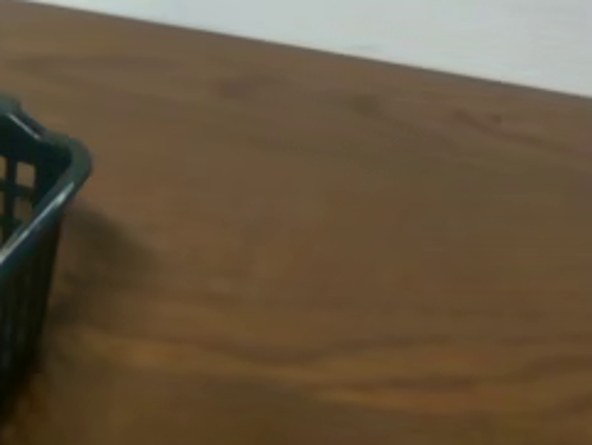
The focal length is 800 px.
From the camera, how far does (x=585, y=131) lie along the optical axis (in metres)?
0.586

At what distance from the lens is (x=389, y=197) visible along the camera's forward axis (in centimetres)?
46.4

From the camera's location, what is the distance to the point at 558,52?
61.7cm

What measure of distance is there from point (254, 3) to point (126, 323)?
324 mm

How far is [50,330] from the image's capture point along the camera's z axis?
13.09 inches

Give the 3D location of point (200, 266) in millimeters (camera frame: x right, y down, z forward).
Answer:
(-46, 20, 384)

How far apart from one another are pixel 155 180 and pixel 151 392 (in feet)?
0.484

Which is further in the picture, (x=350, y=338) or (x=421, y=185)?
(x=421, y=185)

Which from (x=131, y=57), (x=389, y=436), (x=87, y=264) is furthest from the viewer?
(x=131, y=57)

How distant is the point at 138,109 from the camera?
0.493m

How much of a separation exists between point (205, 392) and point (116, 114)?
220mm

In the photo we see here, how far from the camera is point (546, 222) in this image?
47.4 cm

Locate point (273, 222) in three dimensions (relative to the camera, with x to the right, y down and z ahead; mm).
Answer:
(-12, -1, 423)

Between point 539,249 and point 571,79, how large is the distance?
23.9 cm

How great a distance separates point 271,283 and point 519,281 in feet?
0.434

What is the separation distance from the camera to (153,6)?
58.9 cm

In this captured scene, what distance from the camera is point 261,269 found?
0.391 metres

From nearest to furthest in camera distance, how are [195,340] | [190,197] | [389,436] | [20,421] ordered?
[20,421]
[389,436]
[195,340]
[190,197]

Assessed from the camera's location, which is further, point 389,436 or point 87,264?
point 87,264

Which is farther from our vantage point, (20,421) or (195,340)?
(195,340)

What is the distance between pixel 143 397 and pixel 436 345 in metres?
0.135

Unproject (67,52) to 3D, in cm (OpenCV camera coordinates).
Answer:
(-15.7, -11.7, 53.4)

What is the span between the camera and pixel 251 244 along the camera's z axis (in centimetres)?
40.4
